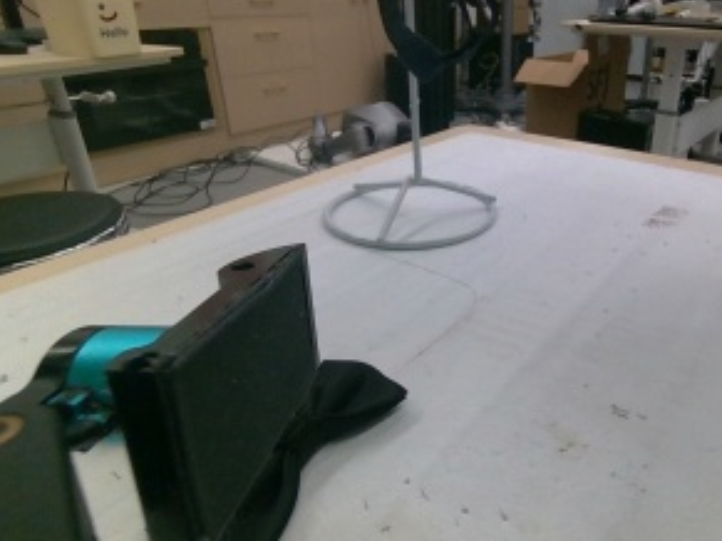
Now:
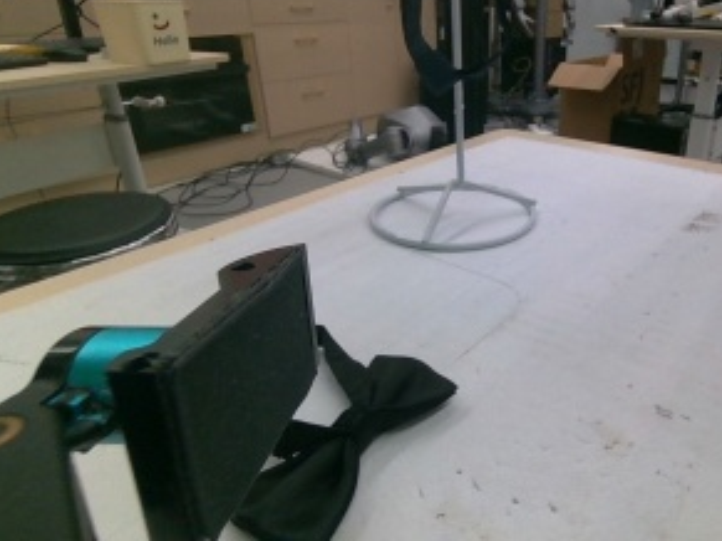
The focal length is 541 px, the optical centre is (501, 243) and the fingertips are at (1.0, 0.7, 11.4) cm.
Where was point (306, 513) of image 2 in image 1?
[239, 533]
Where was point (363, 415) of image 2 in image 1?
[304, 425]
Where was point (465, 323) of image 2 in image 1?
[418, 324]
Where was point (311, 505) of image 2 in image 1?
[244, 525]
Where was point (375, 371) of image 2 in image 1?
[321, 377]
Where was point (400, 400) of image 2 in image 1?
[346, 408]
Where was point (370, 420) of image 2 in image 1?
[312, 430]
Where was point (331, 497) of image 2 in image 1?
[267, 515]
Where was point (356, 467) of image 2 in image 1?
[296, 481]
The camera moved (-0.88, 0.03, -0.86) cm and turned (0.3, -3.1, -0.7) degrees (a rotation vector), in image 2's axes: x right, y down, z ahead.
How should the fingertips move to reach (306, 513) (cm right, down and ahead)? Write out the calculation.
Same point in image 1: (239, 533)
Lens distortion: small
With the camera's turn undone = (239, 533) rotated by (-0.3, 3.1, 0.7) degrees = (270, 527)
Disparity in x = 270 - 306 = -36 px
Pixels from centre = 270 - 501 = -231 px
Depth = (focal length · move right - pixels from centre · move ahead) / disparity = (541 · (-0.88) - (-231) · (-0.86)) / (-36) = (-476.08 - 198.66) / (-36) = -674.74 / (-36) = 18.7 cm
Right of the camera = (x - centre x) · depth / focal length = (306 - 501) · 18.7 / 541 = -6.7 cm
Down from the camera = (y - centre y) · depth / focal length = (513 - 243) · 18.7 / 541 = 9.3 cm
From the fingertips = (right, down, depth) - fingertips = (-6.7, 9.3, 18.7) - (1.0, 0.7, 11.4) = (-7.7, 8.6, 7.3) cm
Would closing now pinch that exact spot? no
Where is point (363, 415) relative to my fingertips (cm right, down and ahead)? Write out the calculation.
Same point in image 1: (304, 425)
Lens distortion: small
With the camera's turn undone = (304, 425) rotated by (-0.3, 3.1, 0.7) degrees = (334, 423)
Disparity in x = 334 - 363 = -29 px
Pixels from centre = 334 - 501 = -167 px
Depth = (focal length · move right - pixels from centre · move ahead) / disparity = (541 · (-0.88) - (-167) · (-0.86)) / (-29) = (-476.08 - 143.62) / (-29) = -619.7 / (-29) = 21.4 cm
Right of the camera = (x - centre x) · depth / focal length = (363 - 501) · 21.4 / 541 = -5.5 cm
Down from the camera = (y - centre y) · depth / focal length = (415 - 243) · 21.4 / 541 = 6.8 cm
From the fingertips = (right, down, depth) - fingertips = (-5.5, 6.8, 21.4) - (1.0, 0.7, 11.4) = (-6.5, 6.1, 10.0) cm
Would closing now pinch that exact spot? no
